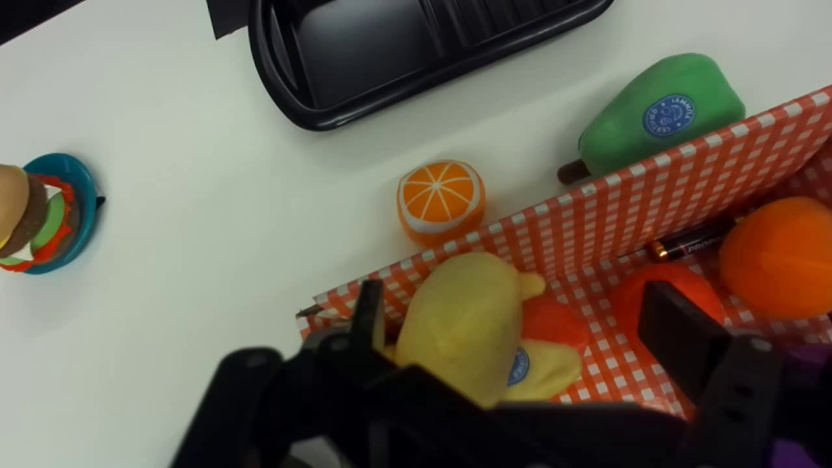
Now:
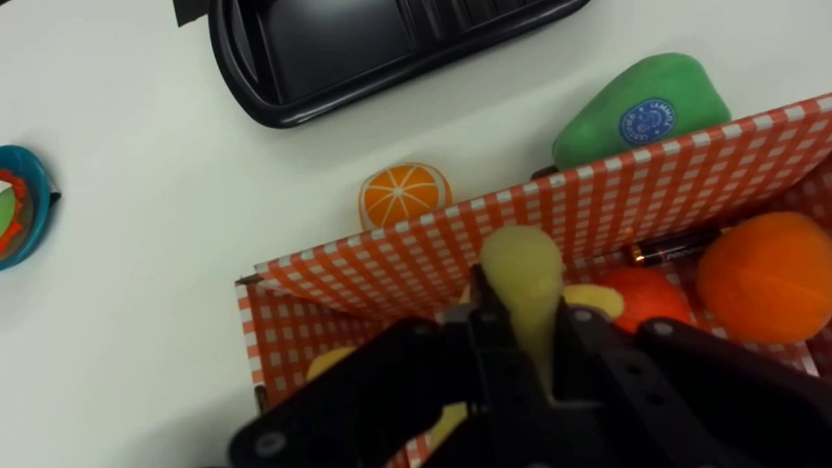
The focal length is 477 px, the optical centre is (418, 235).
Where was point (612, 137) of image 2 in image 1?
[636, 130]
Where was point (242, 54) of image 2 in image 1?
[280, 63]
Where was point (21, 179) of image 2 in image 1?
[69, 184]
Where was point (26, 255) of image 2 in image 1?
[73, 258]
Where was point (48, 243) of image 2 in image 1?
[93, 246]
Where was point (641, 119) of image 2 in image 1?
[663, 113]
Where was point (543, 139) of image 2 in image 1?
[567, 136]
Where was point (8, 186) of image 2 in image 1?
[58, 190]
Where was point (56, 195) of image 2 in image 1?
[101, 199]
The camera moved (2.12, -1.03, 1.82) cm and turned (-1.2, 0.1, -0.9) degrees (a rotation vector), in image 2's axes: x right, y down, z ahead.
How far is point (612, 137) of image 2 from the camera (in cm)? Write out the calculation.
In image 1: (636, 130)
Lens distortion: small
Corrected for the turn = (636, 130) rotated by (1.2, -0.1, 0.9) degrees = (638, 123)
Parallax in x = 638 - 612 = 26 px
Pixels from centre = 638 - 418 = 220 px
Depth = (focal length × move right - pixels from centre × move ahead) / parallax = (477 × 2.12 - 220 × 1.82) / 26 = (1011.24 - 400.4) / 26 = 610.84 / 26 = 23.5 cm
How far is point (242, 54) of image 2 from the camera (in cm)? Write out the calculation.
In image 1: (280, 63)
Lens distortion: small
Corrected for the turn = (280, 63) rotated by (1.2, -0.1, 0.9) degrees = (281, 49)
Parallax in x = 281 - 242 = 39 px
Pixels from centre = 281 - 418 = -137 px
Depth = (focal length × move right - pixels from centre × move ahead) / parallax = (477 × 2.12 - (-137) × 1.82) / 39 = (1011.24 - (-249.34)) / 39 = 1260.58 / 39 = 32.3 cm
